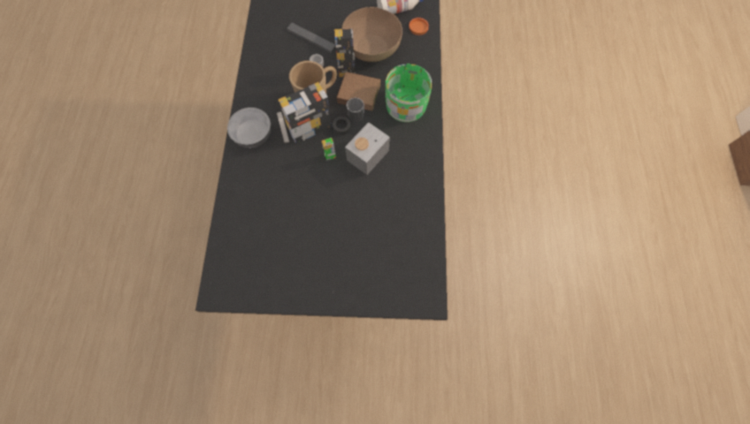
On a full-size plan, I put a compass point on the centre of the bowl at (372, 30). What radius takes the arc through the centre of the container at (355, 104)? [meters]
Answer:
0.243 metres
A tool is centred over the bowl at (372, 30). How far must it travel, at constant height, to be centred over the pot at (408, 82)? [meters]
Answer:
0.225 metres
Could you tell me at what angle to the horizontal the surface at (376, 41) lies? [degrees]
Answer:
1 deg
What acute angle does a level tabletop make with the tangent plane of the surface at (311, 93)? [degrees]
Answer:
0 deg
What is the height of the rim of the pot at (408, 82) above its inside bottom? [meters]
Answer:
0.093 metres
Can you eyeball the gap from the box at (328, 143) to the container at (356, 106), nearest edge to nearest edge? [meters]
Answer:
0.107 metres
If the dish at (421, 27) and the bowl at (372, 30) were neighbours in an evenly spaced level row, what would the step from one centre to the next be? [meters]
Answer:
0.160 metres
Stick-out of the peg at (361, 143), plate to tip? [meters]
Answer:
0.007 metres
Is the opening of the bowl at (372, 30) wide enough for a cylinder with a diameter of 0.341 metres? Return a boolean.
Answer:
false
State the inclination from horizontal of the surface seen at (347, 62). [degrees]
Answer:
90 deg
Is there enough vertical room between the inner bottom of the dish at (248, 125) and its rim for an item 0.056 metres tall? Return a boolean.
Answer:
false
